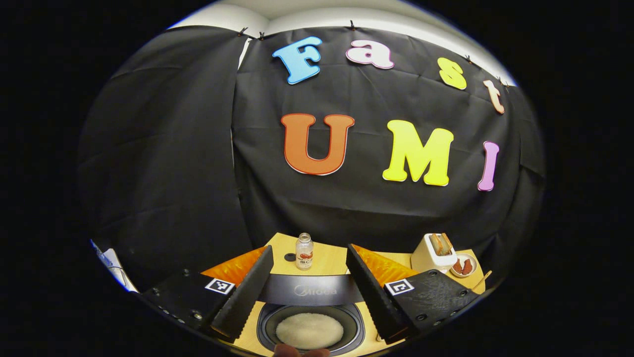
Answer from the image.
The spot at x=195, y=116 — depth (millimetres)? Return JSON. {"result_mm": 478}
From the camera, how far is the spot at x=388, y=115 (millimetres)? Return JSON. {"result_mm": 569}
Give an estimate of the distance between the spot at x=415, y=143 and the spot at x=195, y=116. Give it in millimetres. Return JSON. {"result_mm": 965}
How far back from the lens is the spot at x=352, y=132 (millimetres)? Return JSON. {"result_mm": 627}
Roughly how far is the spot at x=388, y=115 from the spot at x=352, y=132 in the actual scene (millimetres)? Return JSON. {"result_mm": 185}
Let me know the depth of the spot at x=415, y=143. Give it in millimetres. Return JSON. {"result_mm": 574}
